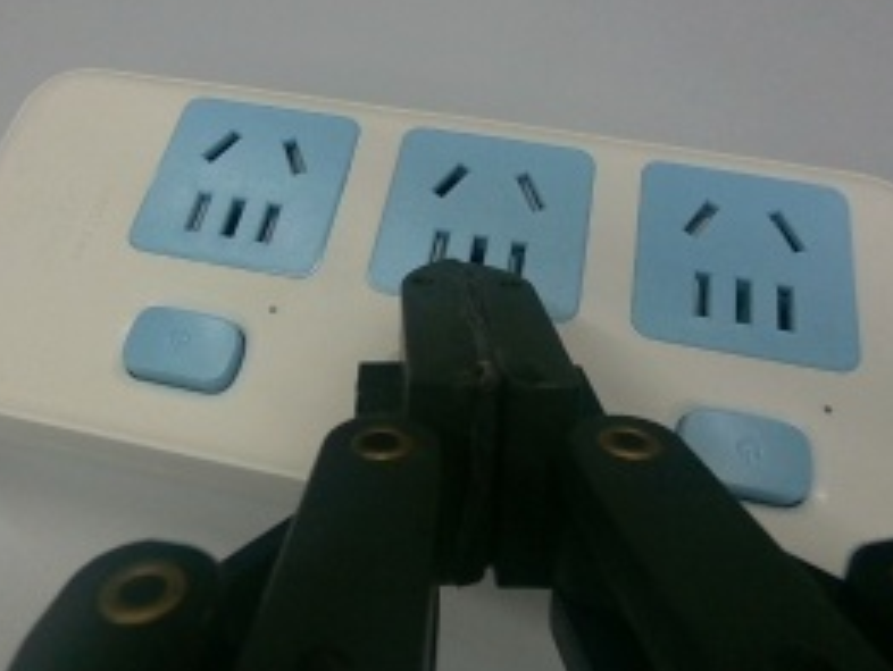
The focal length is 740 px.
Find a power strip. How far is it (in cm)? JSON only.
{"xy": [151, 308], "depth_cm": 11.8}
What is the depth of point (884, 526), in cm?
10.0
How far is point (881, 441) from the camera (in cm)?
10.5
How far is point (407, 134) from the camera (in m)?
0.134
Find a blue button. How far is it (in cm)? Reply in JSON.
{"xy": [182, 345], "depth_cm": 11.4}
